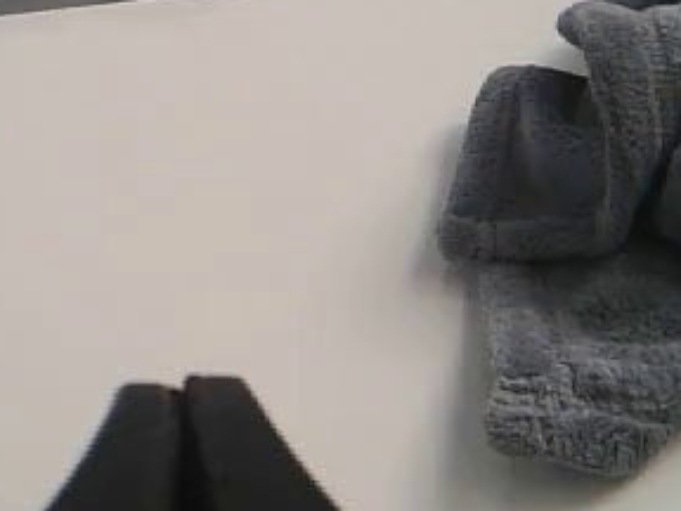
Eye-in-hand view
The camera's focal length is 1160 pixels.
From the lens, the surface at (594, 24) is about 43.3 cm away.
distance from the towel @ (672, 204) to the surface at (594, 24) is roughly 6.9 cm
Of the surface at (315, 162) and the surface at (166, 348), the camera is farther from the surface at (315, 162).
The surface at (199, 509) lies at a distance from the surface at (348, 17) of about 55.7 cm.
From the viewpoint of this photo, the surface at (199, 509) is 10.2 cm away.
